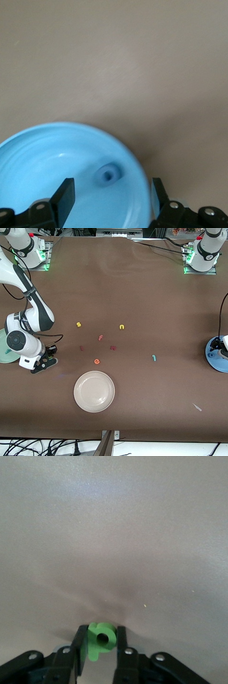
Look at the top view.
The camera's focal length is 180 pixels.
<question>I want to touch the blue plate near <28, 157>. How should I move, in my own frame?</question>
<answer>Left 10.1 cm, then up 1.1 cm, then forward 4.9 cm</answer>
